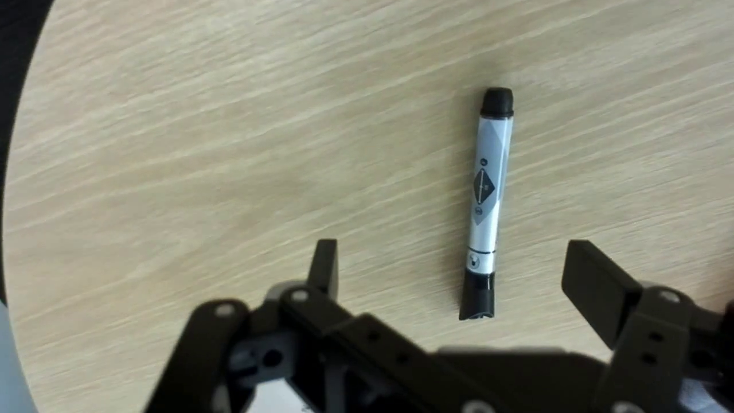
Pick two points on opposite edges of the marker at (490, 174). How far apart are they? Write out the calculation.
True size ~ 12.7 cm
Edge pixels: (476, 317), (500, 87)
Apparent size = sqrt((500 - 476)**2 + (317 - 87)**2) = 231 px
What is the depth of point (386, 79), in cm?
20.9
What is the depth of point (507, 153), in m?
0.212
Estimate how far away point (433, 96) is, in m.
0.211
